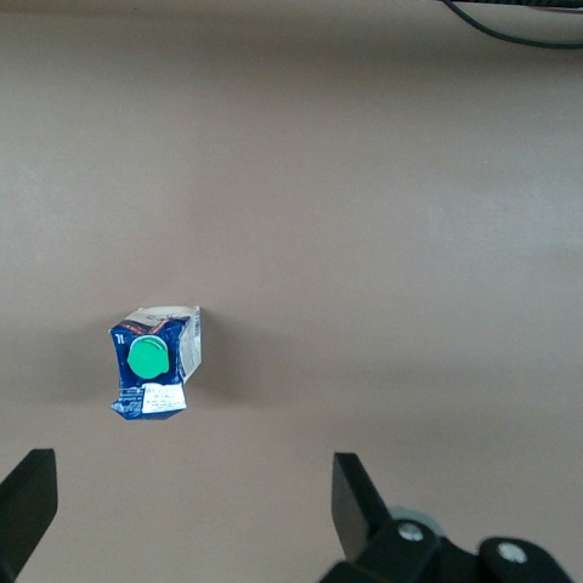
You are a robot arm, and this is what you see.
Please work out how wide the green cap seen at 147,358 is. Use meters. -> ~0.032 meters
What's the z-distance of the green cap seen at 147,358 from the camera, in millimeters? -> ~374 millimeters
